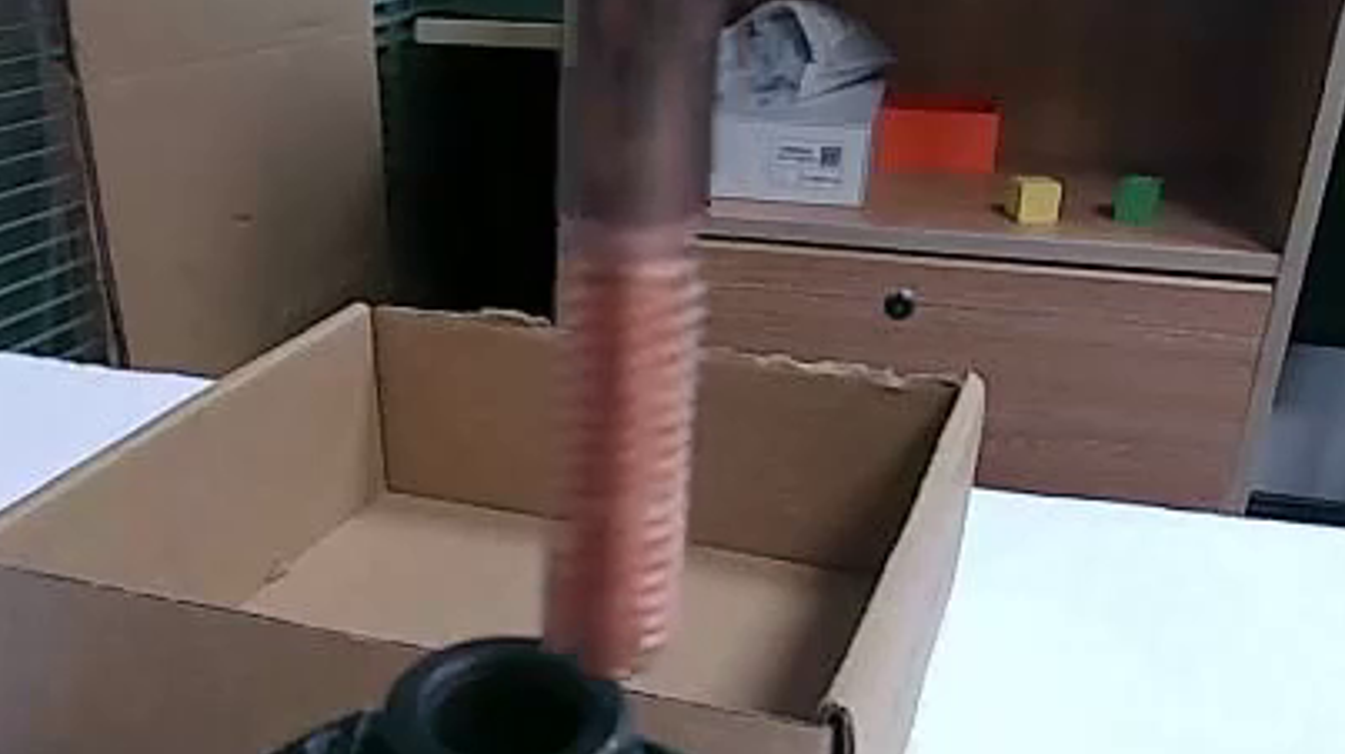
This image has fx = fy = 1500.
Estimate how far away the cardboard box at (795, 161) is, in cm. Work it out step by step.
Physical size ≈ 8.1 cm
Edge pixels: (795, 101), (795, 201)
Apparent size = 201 - 101 = 100 px
Distance = focal length · physical size / apparent size = 1500 · 8.1 / 100 = 121.5 cm
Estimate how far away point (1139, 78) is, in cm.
133.4
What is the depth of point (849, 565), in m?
0.365
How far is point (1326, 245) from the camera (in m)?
1.863
